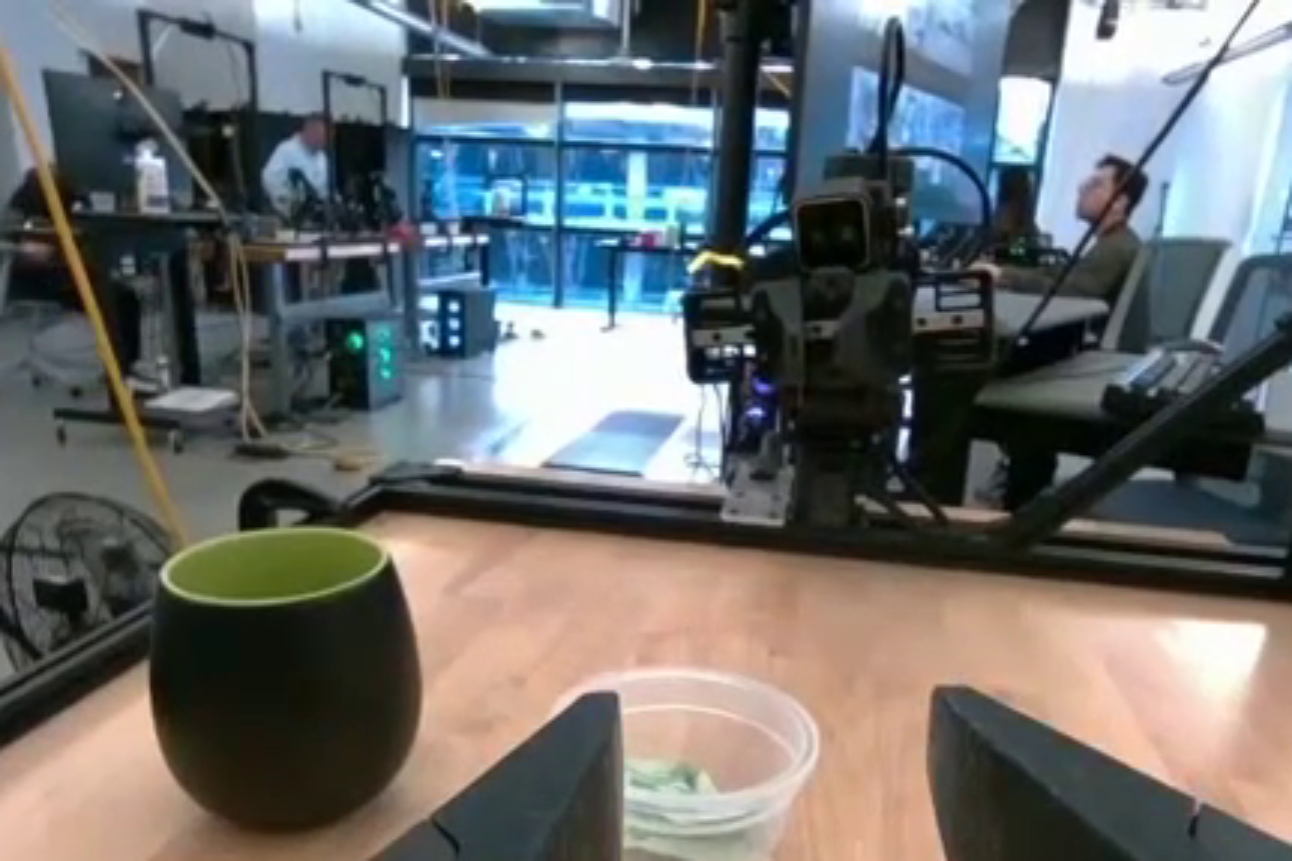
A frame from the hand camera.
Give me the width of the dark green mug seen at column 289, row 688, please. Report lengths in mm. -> 100 mm, roughly.
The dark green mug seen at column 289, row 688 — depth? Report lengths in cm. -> The camera is 35.6 cm from the dark green mug seen at column 289, row 688.
